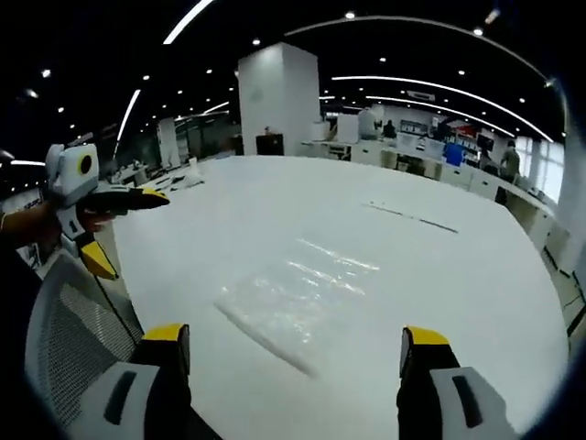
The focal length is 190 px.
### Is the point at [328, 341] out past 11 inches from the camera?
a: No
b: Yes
a

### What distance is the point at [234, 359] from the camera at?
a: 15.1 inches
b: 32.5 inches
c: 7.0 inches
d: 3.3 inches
c

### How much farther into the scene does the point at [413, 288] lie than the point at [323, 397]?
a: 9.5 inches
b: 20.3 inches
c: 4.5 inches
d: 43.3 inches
c

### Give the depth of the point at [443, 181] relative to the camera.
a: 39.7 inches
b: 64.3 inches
b

